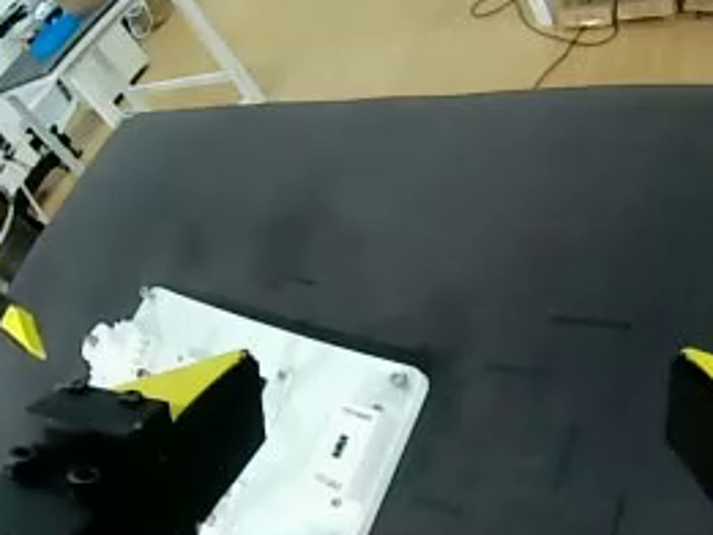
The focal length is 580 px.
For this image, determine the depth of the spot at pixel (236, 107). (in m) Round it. 0.65 m.
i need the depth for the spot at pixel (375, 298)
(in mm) 375 mm.
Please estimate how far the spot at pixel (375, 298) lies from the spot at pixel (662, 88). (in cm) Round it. 24 cm.
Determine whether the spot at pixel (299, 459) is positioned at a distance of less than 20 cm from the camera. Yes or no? No.
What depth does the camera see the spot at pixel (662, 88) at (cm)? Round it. 33 cm.
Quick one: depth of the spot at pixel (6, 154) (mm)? 2837 mm.
